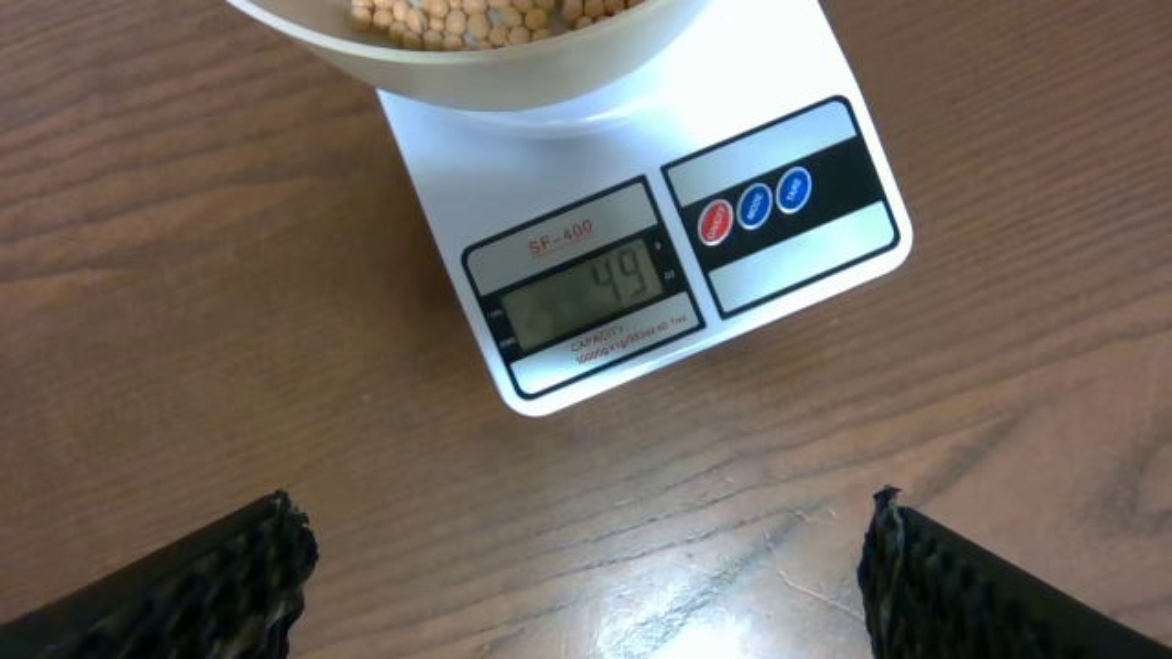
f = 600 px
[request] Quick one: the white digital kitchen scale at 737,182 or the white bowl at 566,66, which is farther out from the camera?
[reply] the white digital kitchen scale
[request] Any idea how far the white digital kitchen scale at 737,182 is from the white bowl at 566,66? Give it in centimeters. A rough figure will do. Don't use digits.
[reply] nine centimetres
